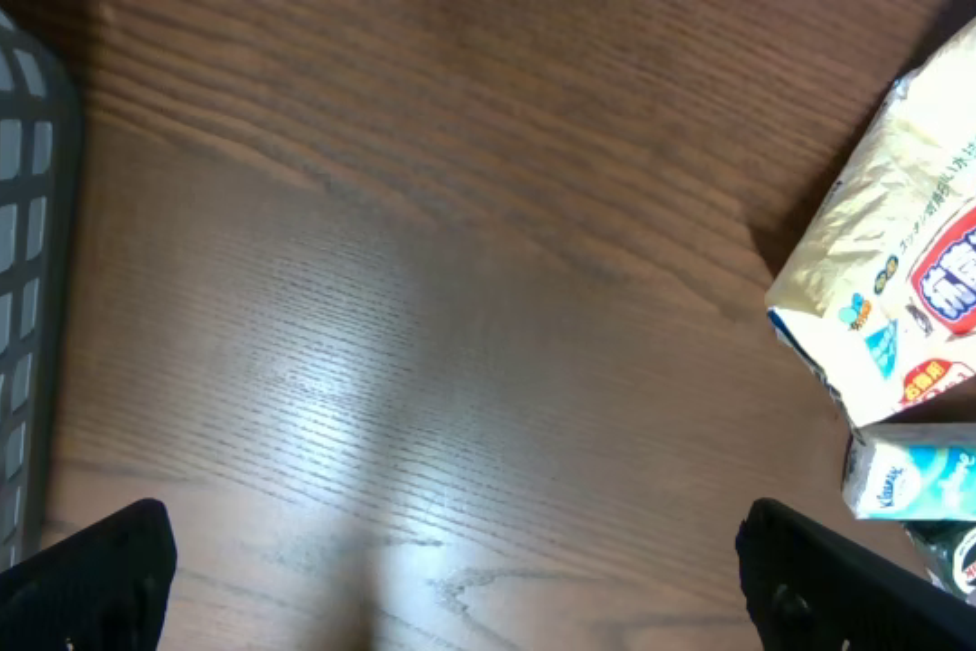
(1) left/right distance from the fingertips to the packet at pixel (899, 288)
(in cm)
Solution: Right: 21.2cm
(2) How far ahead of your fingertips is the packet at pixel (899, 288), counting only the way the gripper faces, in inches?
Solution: ~7.2in
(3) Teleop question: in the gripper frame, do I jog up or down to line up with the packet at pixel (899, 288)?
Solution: Down
